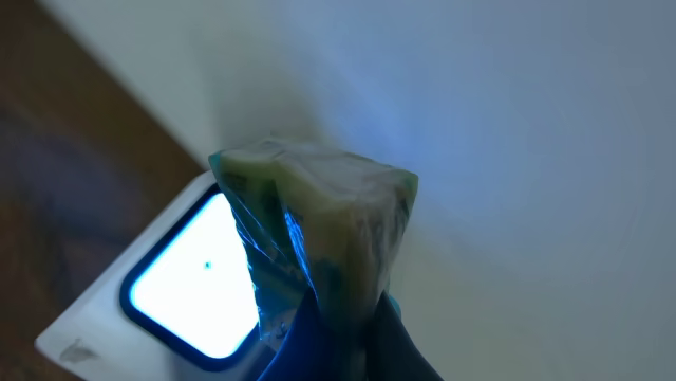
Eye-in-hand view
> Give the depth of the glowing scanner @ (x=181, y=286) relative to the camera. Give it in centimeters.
It's roughly 17.0 cm from the lens.
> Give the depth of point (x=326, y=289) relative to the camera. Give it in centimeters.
It's roughly 7.9 cm from the lens.
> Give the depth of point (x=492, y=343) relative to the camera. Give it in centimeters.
It's roughly 26.3 cm from the lens.
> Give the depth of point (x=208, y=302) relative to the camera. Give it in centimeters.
It's roughly 17.6 cm from the lens.
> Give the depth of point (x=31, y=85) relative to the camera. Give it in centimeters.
It's roughly 22.0 cm from the lens.
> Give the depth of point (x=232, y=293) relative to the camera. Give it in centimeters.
It's roughly 18.3 cm from the lens.
